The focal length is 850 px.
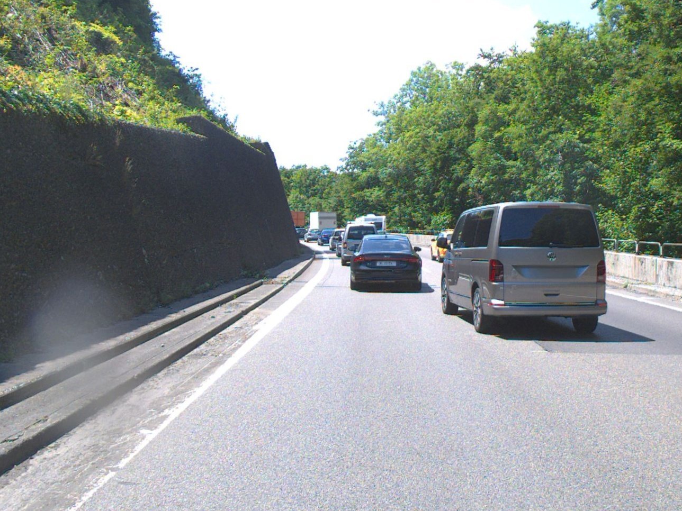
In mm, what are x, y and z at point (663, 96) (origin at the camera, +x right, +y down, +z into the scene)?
(12194, -5741, 31543)

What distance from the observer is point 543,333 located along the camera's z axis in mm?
12650

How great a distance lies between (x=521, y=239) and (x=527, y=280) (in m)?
0.56

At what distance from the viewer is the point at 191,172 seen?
2065 cm

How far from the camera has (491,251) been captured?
474 inches

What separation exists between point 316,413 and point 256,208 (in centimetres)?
2499

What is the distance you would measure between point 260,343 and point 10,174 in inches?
149

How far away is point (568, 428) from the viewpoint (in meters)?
6.56

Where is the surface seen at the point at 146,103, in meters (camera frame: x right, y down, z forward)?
(-6.66, -4.97, 29.76)

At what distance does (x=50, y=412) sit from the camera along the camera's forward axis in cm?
681

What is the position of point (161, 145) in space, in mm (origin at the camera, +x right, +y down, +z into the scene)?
(-3767, -2218, 18274)

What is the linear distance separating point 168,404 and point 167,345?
316 centimetres

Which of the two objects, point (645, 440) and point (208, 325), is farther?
point (208, 325)

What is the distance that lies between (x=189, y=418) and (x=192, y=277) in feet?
35.3

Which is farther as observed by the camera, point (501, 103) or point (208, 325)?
point (501, 103)

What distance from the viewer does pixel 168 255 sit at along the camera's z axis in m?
16.2

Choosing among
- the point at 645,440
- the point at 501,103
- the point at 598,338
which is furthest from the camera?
the point at 501,103

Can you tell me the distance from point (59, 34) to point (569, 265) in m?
23.8

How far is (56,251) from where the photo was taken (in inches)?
418

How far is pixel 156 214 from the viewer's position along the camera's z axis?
16087 mm

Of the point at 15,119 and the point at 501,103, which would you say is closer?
the point at 15,119

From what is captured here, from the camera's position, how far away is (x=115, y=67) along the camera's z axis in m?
32.2

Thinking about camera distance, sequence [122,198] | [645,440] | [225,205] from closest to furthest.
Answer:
[645,440]
[122,198]
[225,205]
